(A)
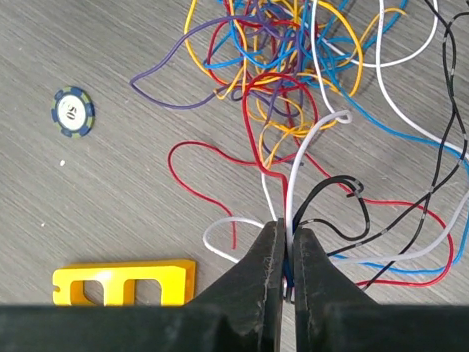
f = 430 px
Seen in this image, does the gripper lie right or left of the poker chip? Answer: right
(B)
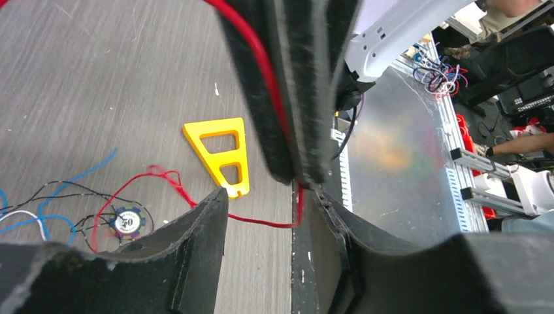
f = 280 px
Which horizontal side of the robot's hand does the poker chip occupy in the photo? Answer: left
